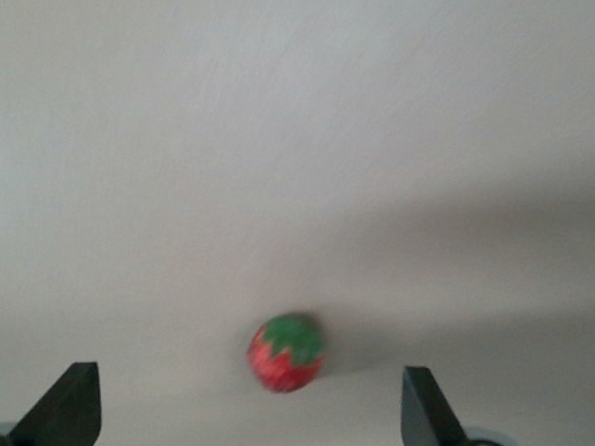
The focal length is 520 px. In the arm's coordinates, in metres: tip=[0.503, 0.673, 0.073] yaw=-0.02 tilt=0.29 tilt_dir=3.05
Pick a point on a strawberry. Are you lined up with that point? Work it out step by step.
Strawberry: at (286, 352)
Spot straight below the gripper: (311, 304)
Offset right in the image: about -0.007 m
Offset up in the image: about -0.015 m
Image right, in the arm's axes = (cos(yaw), sin(yaw)) = (cos(-0.02), sin(-0.02)) = (1.000, -0.020)
Image up, in the arm's axes = (-sin(yaw), cos(yaw)) = (0.020, 1.000)
Move = offset right * image right + offset up * image up = -0.007 * (1.000, -0.020) + (-0.015) * (0.020, 1.000) = (-0.007, -0.015) m
Goal = tip + move = (0.503, 0.673) + (-0.007, -0.015) = (0.496, 0.658) m
Distance to move = sqrt((-0.007)^2 + (-0.015)^2) = 0.017 m
Lined up (within 0.02 m)? 0.017 < 0.02, so yes
